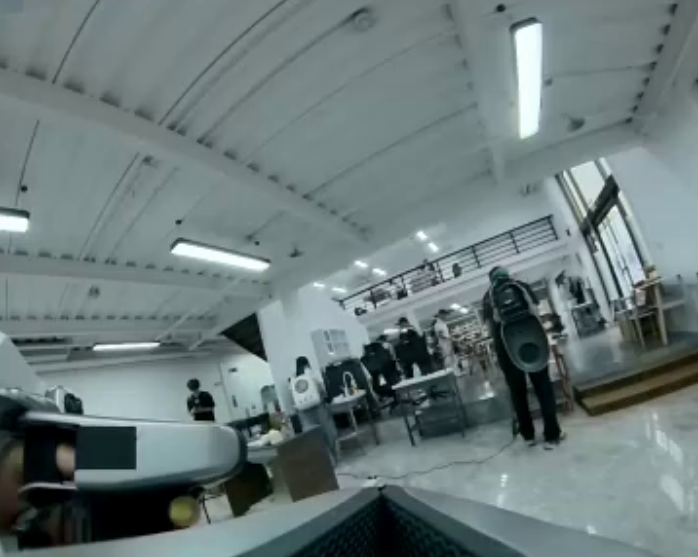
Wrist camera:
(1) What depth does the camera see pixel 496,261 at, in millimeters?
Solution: 4398mm.
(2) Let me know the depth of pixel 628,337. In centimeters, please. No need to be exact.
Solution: 299cm.
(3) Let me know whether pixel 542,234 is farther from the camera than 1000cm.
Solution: No.
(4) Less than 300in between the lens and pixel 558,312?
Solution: Yes.
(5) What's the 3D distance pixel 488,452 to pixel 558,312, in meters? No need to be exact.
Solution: 3.06m.
